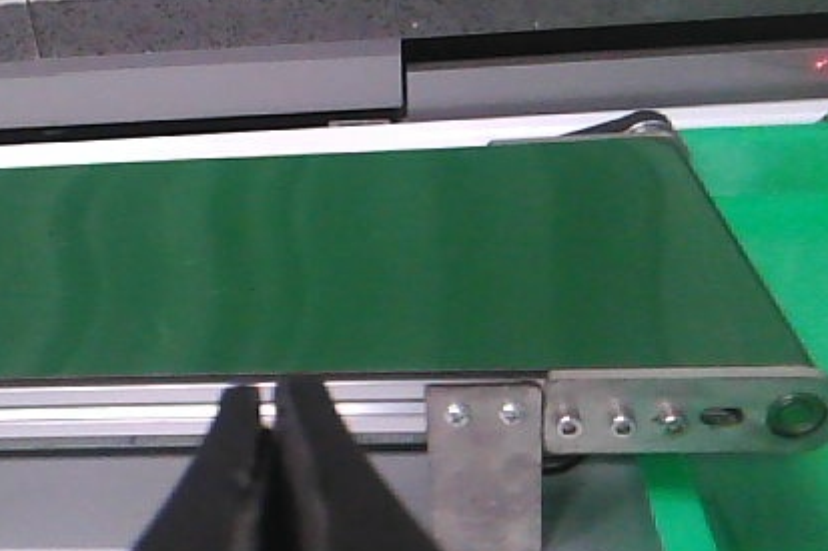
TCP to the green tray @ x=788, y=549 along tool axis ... 14.5 cm
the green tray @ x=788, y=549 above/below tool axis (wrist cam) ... down by 13.9 cm
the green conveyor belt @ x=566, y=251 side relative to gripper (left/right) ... right
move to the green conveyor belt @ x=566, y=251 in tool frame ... right by 10.3 cm / down by 7.0 cm / forward by 21.4 cm
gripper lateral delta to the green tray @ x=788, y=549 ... right by 15.8 cm
